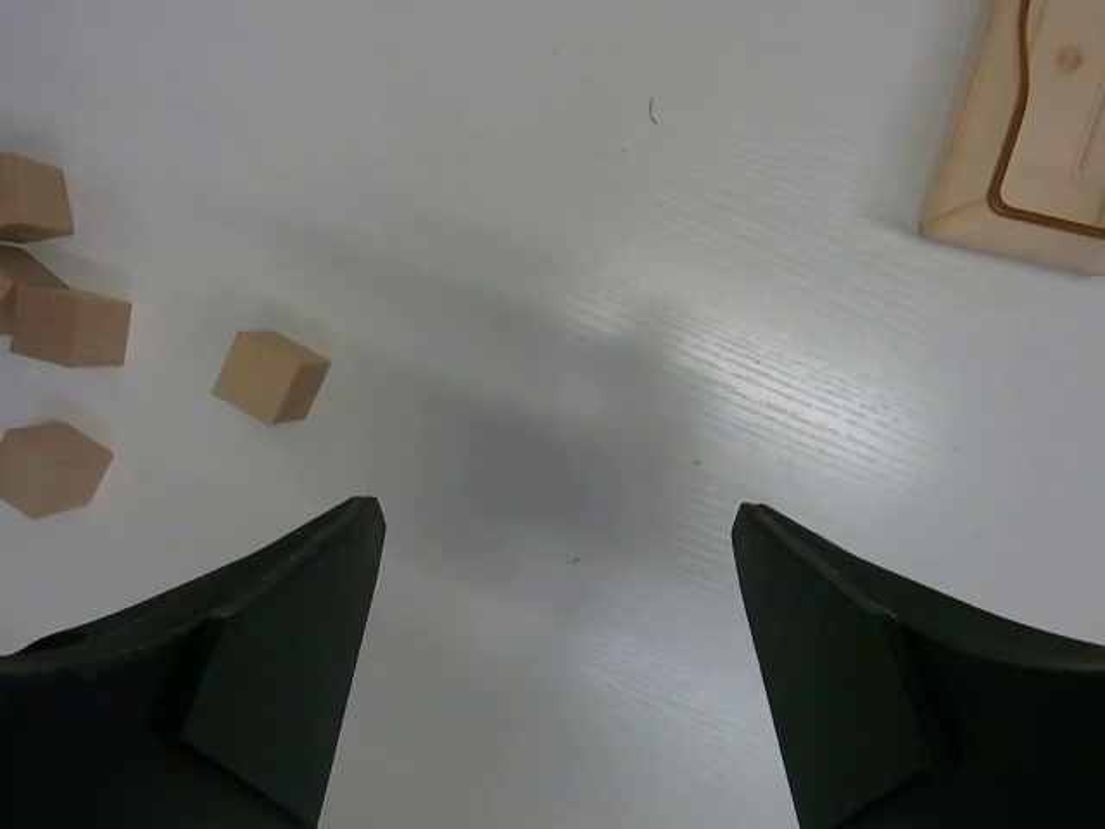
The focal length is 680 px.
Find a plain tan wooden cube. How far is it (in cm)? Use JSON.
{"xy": [52, 465], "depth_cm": 28.8}
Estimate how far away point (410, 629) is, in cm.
31.1
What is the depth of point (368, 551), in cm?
14.0
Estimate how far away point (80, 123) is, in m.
0.301
